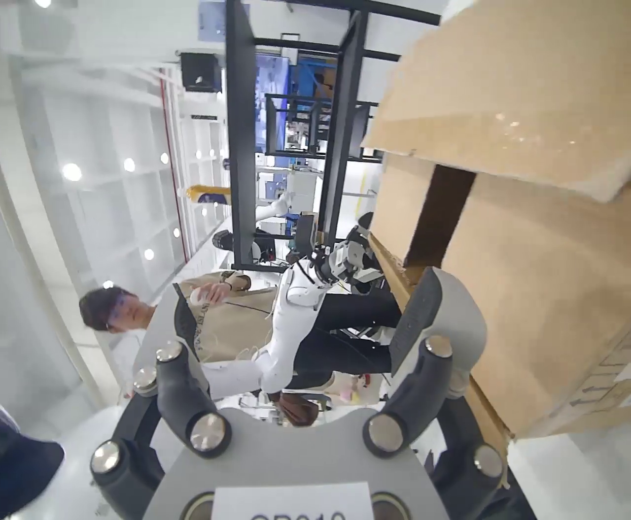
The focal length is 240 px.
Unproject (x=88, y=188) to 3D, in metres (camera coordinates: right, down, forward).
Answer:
(-3.201, -0.999, 3.291)

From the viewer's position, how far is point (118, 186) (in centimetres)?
379.3

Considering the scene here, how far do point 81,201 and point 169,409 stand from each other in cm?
455.7

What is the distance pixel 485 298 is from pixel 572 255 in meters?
0.05

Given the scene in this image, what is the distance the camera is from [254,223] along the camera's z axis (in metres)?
1.02

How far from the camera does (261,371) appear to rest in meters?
0.64

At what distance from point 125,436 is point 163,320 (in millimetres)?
39

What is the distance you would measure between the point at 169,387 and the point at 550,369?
0.15 meters

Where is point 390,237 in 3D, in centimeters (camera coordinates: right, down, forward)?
(9.7, -2.3, 28.8)

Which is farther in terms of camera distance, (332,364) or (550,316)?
(332,364)

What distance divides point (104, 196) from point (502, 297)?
4873mm

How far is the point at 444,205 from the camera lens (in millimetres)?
235

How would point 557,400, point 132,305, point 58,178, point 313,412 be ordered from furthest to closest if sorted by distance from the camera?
point 58,178 → point 313,412 → point 132,305 → point 557,400

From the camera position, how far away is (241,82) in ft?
2.17

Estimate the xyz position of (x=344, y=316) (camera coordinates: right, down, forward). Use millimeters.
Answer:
(145, 256, 1017)

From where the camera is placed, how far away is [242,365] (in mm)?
629

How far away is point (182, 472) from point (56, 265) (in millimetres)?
4388

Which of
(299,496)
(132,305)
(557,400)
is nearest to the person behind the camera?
(299,496)

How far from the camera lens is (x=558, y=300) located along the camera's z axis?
0.10 metres

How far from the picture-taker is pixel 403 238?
26.4 centimetres

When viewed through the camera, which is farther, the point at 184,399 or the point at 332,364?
the point at 332,364

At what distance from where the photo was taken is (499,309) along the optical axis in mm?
130

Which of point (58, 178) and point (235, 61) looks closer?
point (235, 61)
